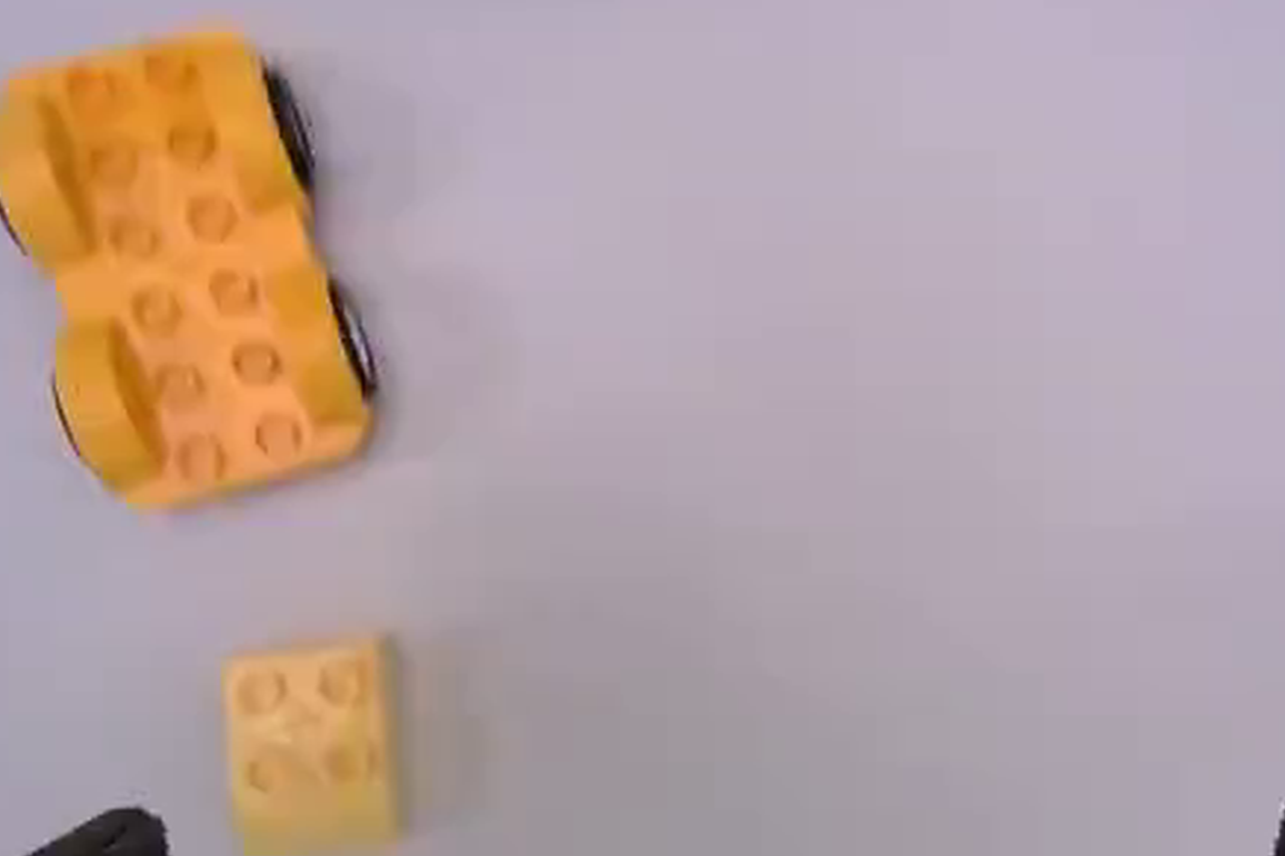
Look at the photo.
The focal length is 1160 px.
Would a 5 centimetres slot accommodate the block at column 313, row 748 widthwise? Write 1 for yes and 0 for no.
1

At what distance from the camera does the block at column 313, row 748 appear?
Close to 23.8 centimetres.

